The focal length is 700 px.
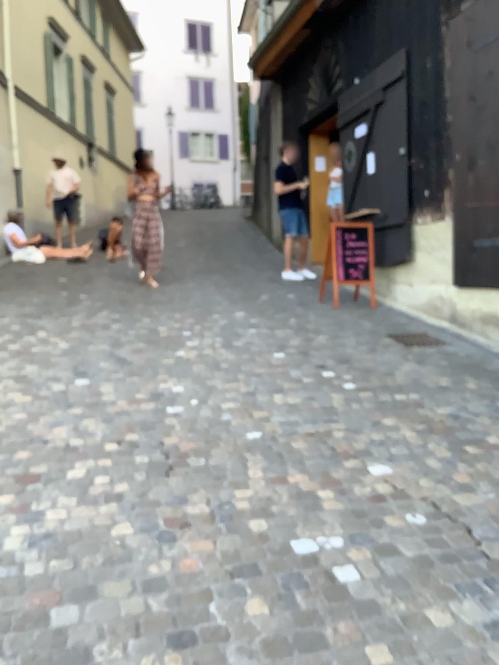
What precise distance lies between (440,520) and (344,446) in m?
0.86

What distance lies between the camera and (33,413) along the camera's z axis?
4008mm

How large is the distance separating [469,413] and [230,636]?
2416mm

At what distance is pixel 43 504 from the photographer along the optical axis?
2888mm

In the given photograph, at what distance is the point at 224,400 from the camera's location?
4.28 meters

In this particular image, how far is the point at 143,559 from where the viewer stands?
97.6 inches

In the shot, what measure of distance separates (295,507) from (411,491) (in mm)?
534

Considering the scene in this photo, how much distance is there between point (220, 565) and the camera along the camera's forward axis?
245 cm

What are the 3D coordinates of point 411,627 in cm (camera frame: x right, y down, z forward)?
(49, 89, 212)

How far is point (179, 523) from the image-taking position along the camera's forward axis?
2.74m

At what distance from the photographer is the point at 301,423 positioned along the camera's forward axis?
3.90 meters

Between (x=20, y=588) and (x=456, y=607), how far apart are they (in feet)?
4.59

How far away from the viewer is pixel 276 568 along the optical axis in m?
2.43

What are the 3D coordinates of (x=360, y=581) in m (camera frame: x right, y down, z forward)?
(0.37, 0.83, 2.36)

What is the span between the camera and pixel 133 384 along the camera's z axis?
459 cm

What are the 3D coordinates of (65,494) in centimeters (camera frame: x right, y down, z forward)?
(-78, 69, 298)
